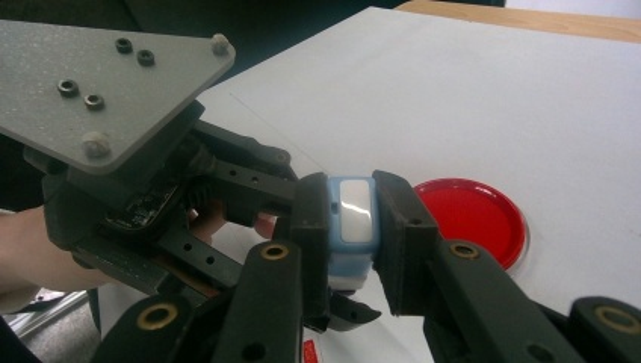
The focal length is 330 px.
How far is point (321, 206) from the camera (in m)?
0.084
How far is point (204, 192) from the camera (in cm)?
13.9
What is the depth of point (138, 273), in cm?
10.9
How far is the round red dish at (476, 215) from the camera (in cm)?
18.7
